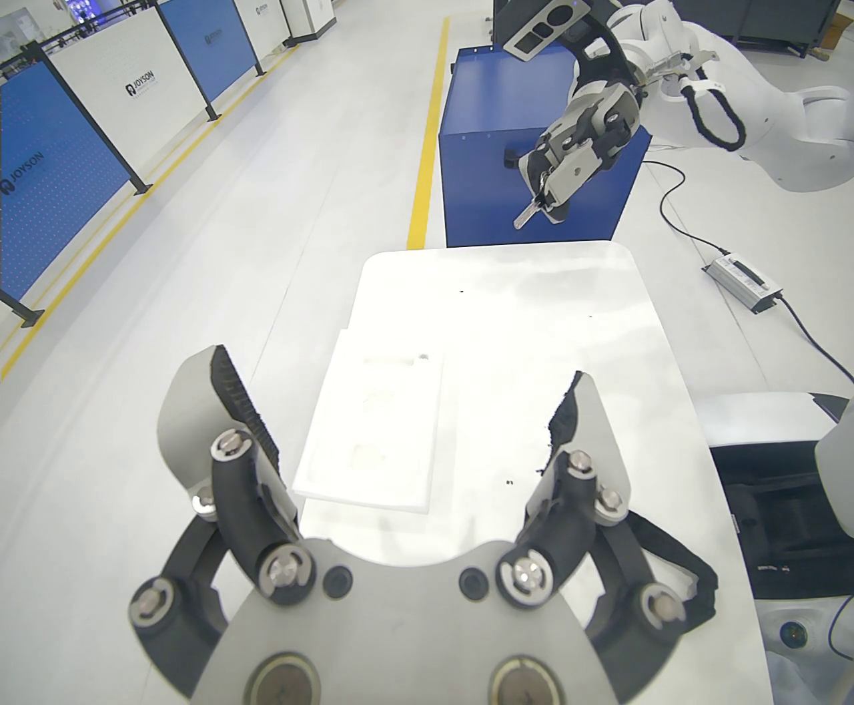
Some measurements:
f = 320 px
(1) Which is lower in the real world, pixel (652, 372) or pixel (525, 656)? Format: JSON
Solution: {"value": "pixel (652, 372)"}
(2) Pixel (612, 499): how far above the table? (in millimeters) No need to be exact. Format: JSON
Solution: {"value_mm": 410}
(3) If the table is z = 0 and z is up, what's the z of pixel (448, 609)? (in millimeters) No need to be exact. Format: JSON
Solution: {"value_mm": 431}
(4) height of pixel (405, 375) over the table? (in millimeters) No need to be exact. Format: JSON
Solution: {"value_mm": 31}
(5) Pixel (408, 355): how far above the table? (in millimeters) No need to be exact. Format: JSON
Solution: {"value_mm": 29}
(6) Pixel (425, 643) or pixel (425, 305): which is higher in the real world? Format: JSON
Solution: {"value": "pixel (425, 643)"}
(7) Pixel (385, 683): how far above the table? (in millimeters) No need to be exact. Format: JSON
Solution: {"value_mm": 435}
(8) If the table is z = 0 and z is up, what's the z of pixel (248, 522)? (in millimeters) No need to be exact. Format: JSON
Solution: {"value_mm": 429}
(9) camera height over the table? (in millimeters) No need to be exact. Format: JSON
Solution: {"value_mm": 501}
